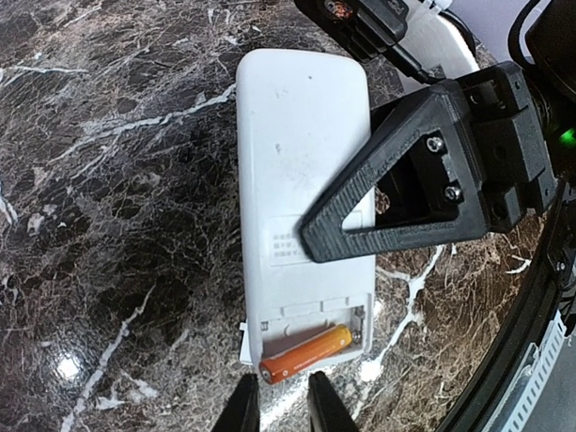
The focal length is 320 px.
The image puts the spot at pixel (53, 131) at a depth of 19 cm.
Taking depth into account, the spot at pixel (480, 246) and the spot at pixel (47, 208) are 37 cm apart.
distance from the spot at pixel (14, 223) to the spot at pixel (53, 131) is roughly 8 cm
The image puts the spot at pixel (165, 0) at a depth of 26 cm.
